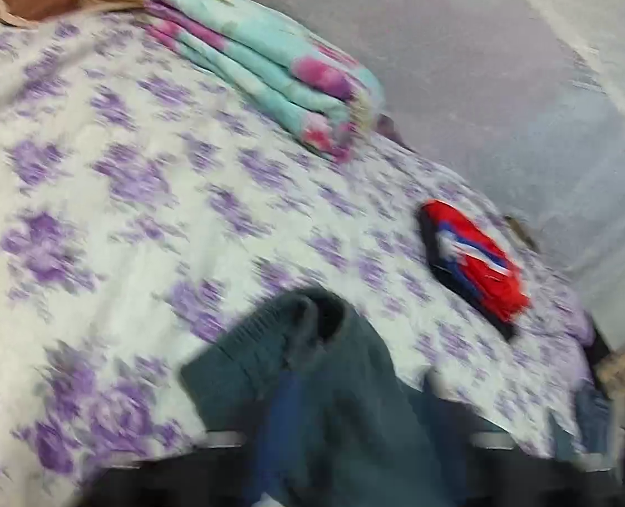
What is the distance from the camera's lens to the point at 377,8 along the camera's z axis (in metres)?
0.674

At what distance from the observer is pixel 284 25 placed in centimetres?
55.6

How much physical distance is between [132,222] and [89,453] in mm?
133

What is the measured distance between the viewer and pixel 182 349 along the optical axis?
0.507 ft

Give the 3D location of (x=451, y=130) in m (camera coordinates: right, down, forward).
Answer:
(0.352, -0.332, 0.810)

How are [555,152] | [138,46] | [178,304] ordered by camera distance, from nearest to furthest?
[178,304] < [138,46] < [555,152]

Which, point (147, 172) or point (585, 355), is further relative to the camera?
point (585, 355)

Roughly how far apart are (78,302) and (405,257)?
0.417 metres

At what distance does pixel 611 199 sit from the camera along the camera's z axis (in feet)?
2.508

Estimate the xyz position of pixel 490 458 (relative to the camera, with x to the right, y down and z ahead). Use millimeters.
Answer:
(39, 46, 59)

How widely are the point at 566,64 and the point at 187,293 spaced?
40.67 inches

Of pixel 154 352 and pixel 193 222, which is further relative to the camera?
pixel 193 222

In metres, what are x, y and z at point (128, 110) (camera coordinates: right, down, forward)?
(-0.164, -0.128, 0.252)

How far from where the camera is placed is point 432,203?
24.31 inches

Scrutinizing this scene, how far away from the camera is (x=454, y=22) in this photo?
659 mm

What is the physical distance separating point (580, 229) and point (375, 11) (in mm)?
870

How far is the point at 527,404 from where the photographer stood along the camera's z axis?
1.388 feet

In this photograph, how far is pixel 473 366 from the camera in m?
0.382

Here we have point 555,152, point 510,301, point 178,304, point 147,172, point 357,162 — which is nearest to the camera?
point 178,304

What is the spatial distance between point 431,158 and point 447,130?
89mm

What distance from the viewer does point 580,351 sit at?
81.5 centimetres

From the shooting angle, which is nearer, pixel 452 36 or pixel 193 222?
pixel 193 222

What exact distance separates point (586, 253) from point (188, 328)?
1.207 metres
